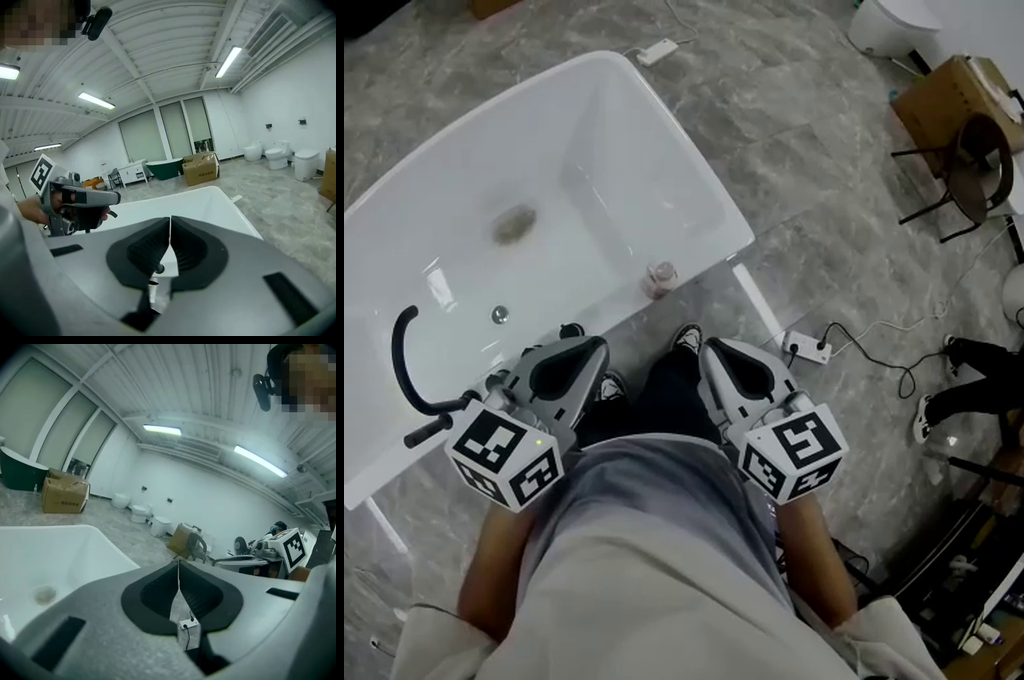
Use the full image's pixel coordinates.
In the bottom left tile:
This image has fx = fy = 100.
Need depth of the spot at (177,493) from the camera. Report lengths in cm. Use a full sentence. From where the picture was taken, the spot at (177,493) is about 328.4 centimetres away.
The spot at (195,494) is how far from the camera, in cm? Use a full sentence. Relative to the camera, the spot at (195,494) sits at a depth of 307.6 centimetres.
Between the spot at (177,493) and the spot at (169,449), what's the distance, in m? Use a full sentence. The 3D distance between the spot at (177,493) and the spot at (169,449) comes to 1.532 metres.
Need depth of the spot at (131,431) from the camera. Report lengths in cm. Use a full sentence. From where the picture was taken, the spot at (131,431) is about 307.1 centimetres away.
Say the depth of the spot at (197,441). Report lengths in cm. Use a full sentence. The distance between the lens and the spot at (197,441) is 228.8 centimetres.
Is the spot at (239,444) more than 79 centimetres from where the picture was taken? Yes.
